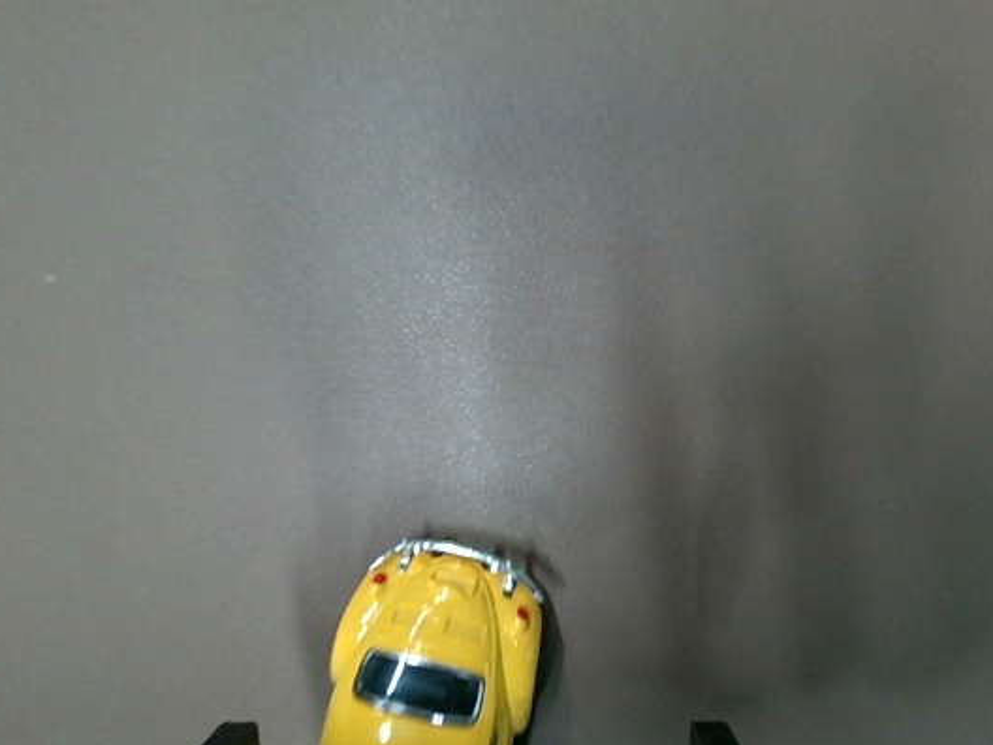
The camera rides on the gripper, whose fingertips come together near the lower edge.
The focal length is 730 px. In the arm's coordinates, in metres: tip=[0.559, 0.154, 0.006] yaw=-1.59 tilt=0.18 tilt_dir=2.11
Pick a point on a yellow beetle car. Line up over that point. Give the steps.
Yellow beetle car: at (439, 631)
Going straight down, the gripper lands at: (477, 735)
Error right in the image: about -0.004 m
Error up in the image: about 0.031 m
Image right, in the arm's axes = (cos(yaw), sin(yaw)) = (cos(-1.59), sin(-1.59)) = (-0.019, -1.000)
Image up, in the arm's axes = (-sin(yaw), cos(yaw)) = (1.000, -0.019)
Move = error right * image right + error up * image up = -0.004 * (-0.019, -1.000) + 0.031 * (1.000, -0.019) = (0.031, 0.003) m
Target = tip + move = (0.559, 0.154) + (0.031, 0.003) = (0.590, 0.157) m
Distance to move = sqrt(0.031^2 + 0.003^2) = 0.031 m
Lined up already (within 0.02 m)? 0.031 >= 0.02, so no
